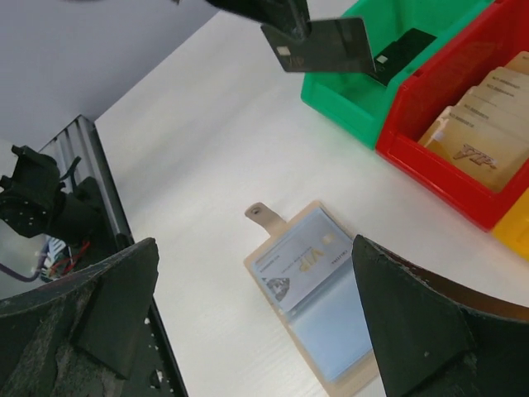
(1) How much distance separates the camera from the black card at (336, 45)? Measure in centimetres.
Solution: 24.2cm
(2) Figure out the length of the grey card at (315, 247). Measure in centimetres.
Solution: 9.3cm
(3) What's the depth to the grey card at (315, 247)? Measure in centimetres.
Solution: 31.4cm
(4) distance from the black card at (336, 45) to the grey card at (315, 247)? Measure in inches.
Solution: 7.0in
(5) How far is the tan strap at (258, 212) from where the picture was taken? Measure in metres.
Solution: 0.329m
